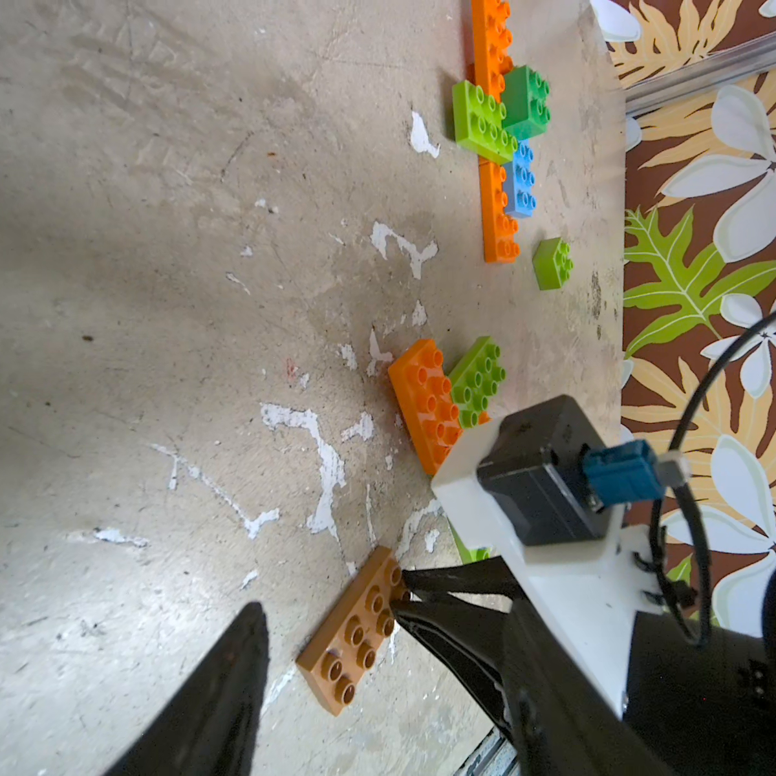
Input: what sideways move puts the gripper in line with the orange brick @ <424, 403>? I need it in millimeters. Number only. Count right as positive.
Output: 17
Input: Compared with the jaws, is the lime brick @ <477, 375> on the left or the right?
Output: right
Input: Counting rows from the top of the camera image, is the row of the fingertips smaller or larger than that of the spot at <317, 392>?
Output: larger
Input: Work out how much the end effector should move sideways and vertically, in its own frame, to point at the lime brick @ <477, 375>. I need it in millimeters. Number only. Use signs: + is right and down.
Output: (53, 28)
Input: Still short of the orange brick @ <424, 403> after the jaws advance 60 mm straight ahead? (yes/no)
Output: yes
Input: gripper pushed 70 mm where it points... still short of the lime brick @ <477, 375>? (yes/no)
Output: yes
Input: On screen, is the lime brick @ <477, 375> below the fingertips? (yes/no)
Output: no
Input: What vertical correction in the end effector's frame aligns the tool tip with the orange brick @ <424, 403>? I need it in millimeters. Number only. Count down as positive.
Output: 21
